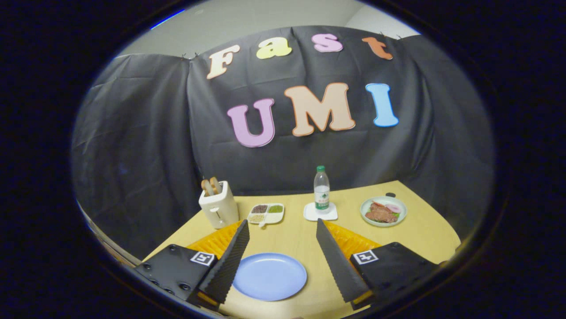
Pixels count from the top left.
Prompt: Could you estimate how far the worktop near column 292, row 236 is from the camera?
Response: 0.458 meters, roughly.

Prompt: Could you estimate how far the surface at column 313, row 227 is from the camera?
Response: 0.489 meters, roughly.

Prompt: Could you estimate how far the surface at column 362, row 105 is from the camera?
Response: 0.652 meters, roughly.

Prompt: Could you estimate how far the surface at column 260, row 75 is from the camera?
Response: 0.678 meters, roughly.

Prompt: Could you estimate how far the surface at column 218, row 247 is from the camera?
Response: 0.082 meters, roughly.

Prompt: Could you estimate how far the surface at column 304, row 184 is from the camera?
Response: 0.841 meters, roughly.

